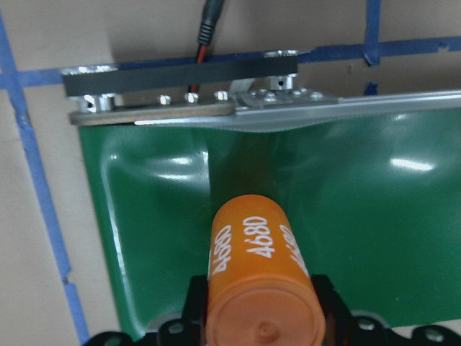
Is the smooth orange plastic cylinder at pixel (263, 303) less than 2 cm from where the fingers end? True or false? false
